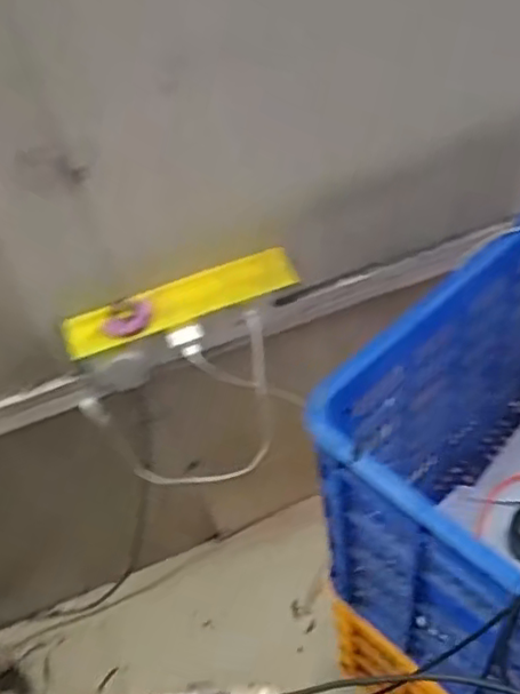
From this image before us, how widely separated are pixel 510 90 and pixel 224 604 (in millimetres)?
1160

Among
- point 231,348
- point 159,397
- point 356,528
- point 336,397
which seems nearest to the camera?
point 336,397

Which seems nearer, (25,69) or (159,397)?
(25,69)

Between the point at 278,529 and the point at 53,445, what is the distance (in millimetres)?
426

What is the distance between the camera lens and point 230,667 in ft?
4.039

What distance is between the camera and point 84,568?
1.293 metres

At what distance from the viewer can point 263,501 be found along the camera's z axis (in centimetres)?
130.4

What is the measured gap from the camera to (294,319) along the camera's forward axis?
1050 mm

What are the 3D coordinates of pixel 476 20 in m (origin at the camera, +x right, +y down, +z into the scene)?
(0.369, -0.531, 1.322)

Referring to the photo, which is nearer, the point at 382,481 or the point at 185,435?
the point at 382,481

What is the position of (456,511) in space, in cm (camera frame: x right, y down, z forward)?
(27.3, 22.8, 95.4)

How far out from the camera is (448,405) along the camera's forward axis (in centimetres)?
88.5

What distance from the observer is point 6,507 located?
121.5cm

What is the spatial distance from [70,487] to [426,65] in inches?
39.50

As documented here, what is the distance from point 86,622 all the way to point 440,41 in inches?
47.16

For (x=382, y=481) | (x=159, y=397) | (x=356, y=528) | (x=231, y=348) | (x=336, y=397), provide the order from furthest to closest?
1. (x=159, y=397)
2. (x=231, y=348)
3. (x=356, y=528)
4. (x=336, y=397)
5. (x=382, y=481)

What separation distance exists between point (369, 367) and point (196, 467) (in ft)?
2.066

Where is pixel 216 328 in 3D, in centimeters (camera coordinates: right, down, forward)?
(-5.4, -1.6, 96.9)

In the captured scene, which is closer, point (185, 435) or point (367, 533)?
point (367, 533)

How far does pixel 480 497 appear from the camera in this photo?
0.961 m

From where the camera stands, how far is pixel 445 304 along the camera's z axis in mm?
740

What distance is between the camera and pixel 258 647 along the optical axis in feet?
4.074

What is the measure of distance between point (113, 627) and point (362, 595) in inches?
24.44
